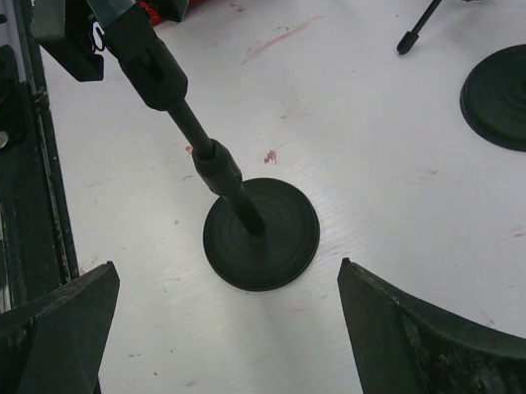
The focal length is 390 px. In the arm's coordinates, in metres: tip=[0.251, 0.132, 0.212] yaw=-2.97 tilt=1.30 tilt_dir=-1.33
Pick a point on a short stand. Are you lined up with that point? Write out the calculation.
Short stand: pixel (510, 91)
Going straight down, the gripper lands at: (293, 339)
Gap right in the image ≈ 0.210 m
Gap up in the image ≈ 0.202 m
Image right, in the arm's axes = (cos(yaw), sin(yaw)) = (cos(-2.97), sin(-2.97)) = (-0.985, -0.171)
Image up, in the arm's axes = (-sin(yaw), cos(yaw)) = (0.171, -0.985)
Move = gap right × image right + gap up × image up = 0.210 × (-0.985, -0.171) + 0.202 × (0.171, -0.985) = (-0.172, -0.235) m
Target = tip + move = (0.251, 0.132) + (-0.172, -0.235) = (0.079, -0.103) m
Distance to move = √((-0.172)² + (-0.235)²) = 0.291 m
Lined up (within 0.02 m)? 0.291 ≥ 0.02, so no
